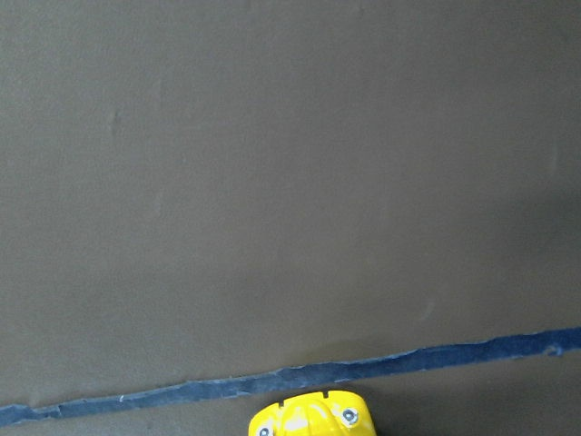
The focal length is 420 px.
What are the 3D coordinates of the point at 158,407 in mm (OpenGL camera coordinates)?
(-54, -76, -171)

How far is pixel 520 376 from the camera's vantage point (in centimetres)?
16.7

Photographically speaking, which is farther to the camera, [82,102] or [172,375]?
[172,375]

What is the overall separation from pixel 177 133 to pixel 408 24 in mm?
87

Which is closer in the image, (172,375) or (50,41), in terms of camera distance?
(50,41)

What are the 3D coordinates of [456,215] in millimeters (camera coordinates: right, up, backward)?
(60, 2, -154)

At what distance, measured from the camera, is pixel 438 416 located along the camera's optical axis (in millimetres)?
171

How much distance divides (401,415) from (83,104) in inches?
6.65

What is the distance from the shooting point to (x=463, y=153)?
5.89 inches

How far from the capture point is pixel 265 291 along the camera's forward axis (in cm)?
16.0

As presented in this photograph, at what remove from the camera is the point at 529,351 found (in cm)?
16.5

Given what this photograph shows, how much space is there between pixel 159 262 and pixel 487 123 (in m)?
0.128

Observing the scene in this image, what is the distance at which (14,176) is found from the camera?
0.498ft

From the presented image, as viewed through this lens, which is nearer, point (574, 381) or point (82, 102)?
point (82, 102)

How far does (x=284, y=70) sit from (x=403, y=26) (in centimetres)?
4.2

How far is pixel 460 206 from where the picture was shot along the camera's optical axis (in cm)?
15.3

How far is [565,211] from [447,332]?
0.204 feet

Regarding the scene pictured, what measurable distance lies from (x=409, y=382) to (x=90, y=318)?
12.8 centimetres

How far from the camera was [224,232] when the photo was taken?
0.156 meters

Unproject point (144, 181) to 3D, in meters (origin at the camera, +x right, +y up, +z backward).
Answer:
(-0.053, 0.014, -0.152)

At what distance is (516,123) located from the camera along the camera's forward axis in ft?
0.483
